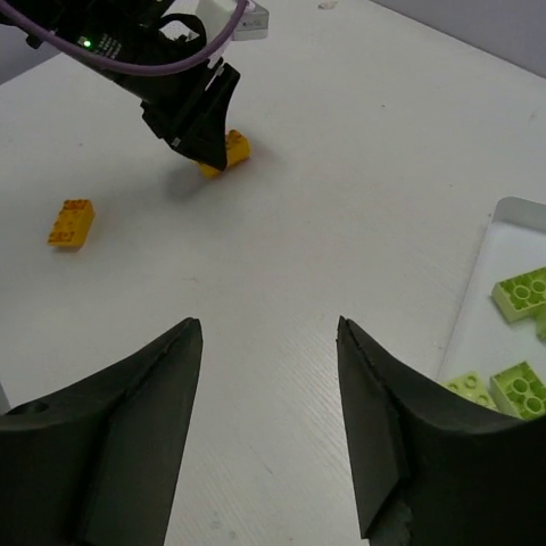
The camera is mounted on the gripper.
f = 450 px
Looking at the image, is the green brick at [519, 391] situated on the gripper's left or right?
right
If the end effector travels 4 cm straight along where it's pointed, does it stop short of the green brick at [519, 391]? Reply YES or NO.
YES
